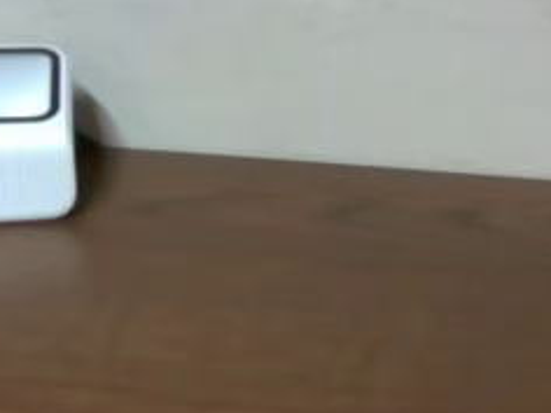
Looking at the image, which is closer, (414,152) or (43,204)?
(43,204)

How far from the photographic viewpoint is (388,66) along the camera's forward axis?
0.58m

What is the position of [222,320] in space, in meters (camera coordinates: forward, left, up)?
(0.414, 0.028, -0.063)

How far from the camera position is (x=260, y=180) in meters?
0.58

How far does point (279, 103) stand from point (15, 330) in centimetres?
28.5

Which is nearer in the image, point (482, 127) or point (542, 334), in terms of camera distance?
point (542, 334)

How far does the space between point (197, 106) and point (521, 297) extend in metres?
0.30

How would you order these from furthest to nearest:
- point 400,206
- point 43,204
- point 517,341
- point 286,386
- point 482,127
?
point 482,127 → point 400,206 → point 43,204 → point 517,341 → point 286,386

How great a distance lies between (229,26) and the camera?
579mm

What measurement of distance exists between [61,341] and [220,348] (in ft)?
0.27

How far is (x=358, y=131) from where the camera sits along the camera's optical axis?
1.981ft

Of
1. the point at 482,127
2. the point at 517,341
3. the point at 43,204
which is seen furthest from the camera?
the point at 482,127

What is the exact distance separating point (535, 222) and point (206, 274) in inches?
9.46

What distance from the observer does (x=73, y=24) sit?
591mm

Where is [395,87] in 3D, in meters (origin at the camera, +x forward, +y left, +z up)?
(0.585, -0.092, 0.090)

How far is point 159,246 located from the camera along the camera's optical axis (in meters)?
0.49

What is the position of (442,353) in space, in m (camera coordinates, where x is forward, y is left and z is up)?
(0.393, -0.088, -0.078)

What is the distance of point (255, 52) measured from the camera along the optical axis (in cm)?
58.6

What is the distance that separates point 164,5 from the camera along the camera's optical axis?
0.58 m

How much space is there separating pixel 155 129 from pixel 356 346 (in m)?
0.30

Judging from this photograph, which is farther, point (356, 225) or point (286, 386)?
point (356, 225)

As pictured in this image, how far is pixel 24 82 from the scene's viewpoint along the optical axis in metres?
0.53

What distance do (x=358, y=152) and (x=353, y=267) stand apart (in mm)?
163
